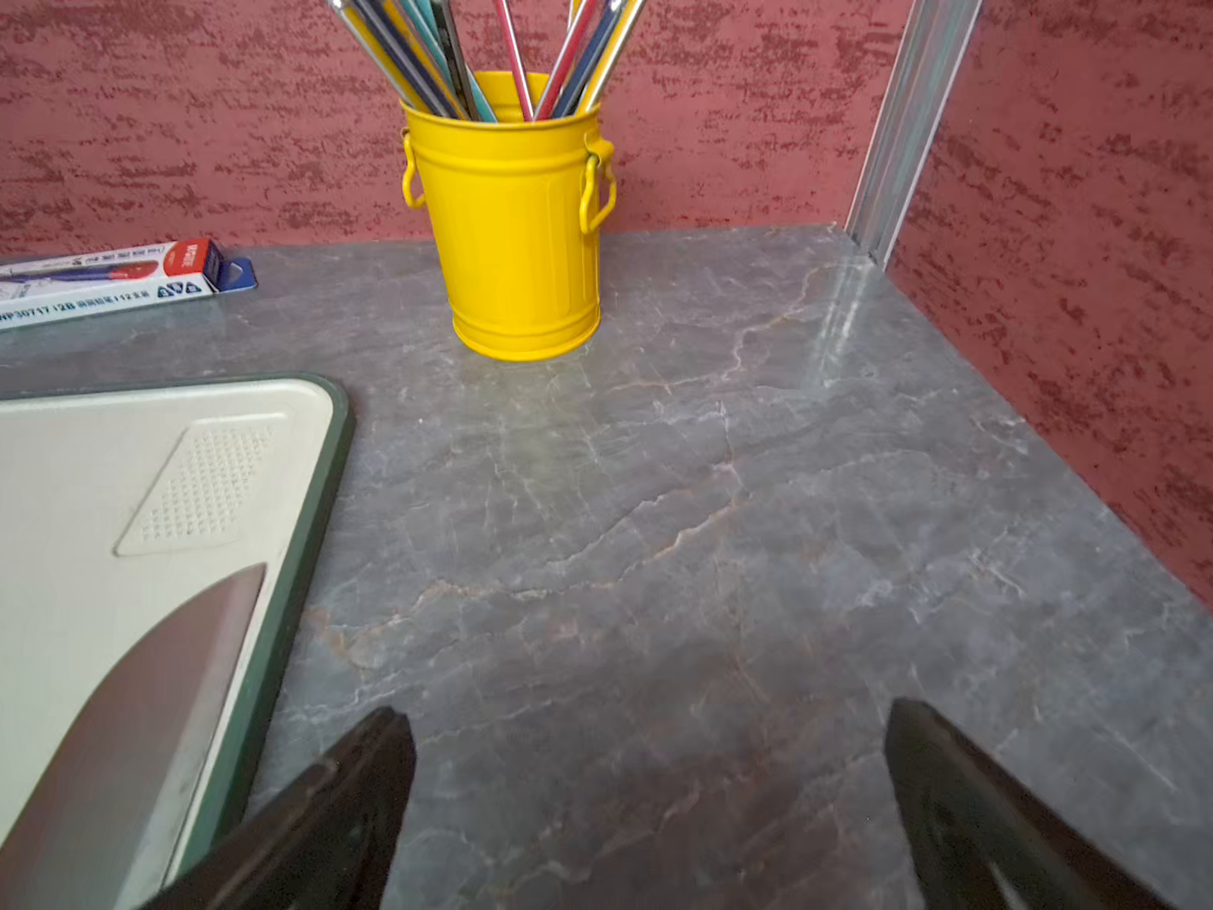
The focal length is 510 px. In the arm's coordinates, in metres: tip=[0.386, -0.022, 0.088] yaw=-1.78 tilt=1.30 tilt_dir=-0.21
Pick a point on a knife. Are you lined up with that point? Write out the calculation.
Knife: at (92, 839)
Spot straight below the gripper: (641, 850)
Offset right in the image ~ -0.150 m
Offset up in the image ~ -0.001 m
Image right, in the arm's axes = (cos(yaw), sin(yaw)) = (cos(-1.78), sin(-1.78)) = (-0.208, -0.978)
Image up, in the arm's axes = (-sin(yaw), cos(yaw)) = (0.978, -0.208)
Move = offset right * image right + offset up * image up = -0.150 * (-0.208, -0.978) + (-0.001) * (0.978, -0.208) = (0.030, 0.147) m
New position = tip + move = (0.386, -0.022) + (0.030, 0.147) = (0.416, 0.125) m
Length of the move = sqrt(0.030**2 + 0.147**2) = 0.150 m
Lined up (within 0.02 m)? 0.150 >= 0.02, so no
